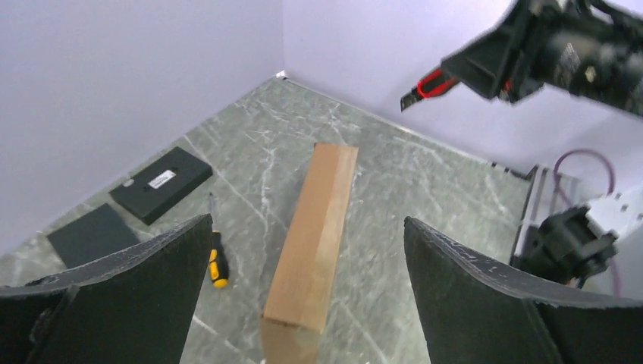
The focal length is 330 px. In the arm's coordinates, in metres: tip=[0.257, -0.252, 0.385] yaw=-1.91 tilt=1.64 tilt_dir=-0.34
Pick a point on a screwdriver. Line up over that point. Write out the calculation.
Screwdriver: pixel (220, 268)
Spot straight below the gripper: below the image
Offset right in the image ≈ -0.120 m
Offset up in the image ≈ 0.157 m
Image right, in the arm's axes = (cos(yaw), sin(yaw)) = (cos(-1.91), sin(-1.91)) = (-0.333, -0.943)
Image up, in the arm's axes = (-sin(yaw), cos(yaw)) = (0.943, -0.333)
Move = offset right · image right + offset up · image up = -0.120 · (-0.333, -0.943) + 0.157 · (0.943, -0.333) = (0.188, 0.061) m
New position = tip + move = (0.257, -0.252) + (0.188, 0.061) = (0.445, -0.191) m
Distance to move = √(0.188² + 0.061²) = 0.198 m
Lined up already (within 0.02 m)? 0.198 ≥ 0.02, so no
